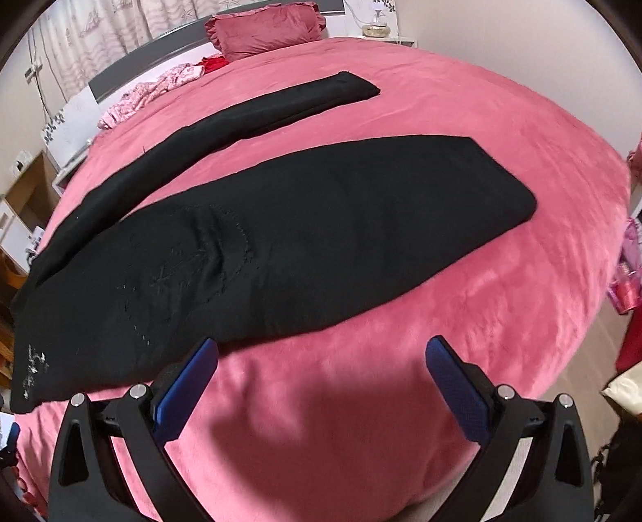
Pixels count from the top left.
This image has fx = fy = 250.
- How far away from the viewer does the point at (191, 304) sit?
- 15.3cm.
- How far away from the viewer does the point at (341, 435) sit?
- 11.0cm.
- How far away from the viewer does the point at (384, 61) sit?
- 53.1cm.
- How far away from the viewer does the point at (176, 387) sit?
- 7.2cm.
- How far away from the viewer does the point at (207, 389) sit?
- 12.9cm.
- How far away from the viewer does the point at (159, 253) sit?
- 18.0cm.
